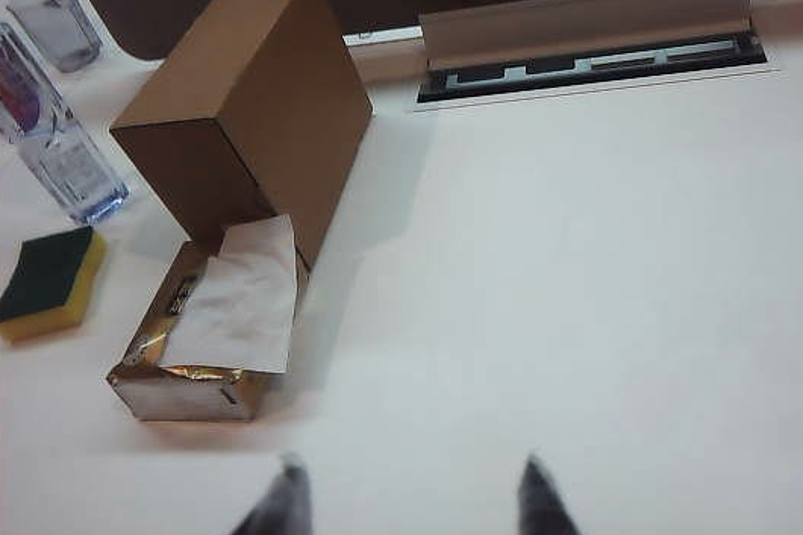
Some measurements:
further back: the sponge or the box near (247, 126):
The sponge.
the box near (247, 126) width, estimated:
189mm.
